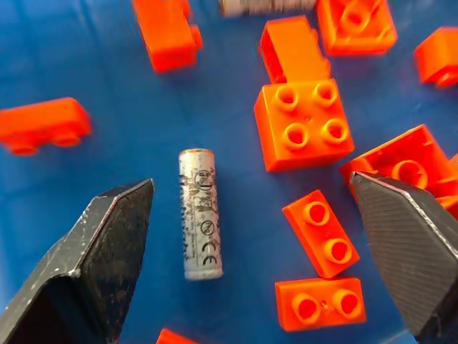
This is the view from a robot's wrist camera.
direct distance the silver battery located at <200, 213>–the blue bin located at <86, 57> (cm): 8.9
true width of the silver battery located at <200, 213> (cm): 1.3
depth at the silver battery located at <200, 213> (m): 0.104
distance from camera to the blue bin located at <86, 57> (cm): 12.6
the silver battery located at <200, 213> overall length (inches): 1.9
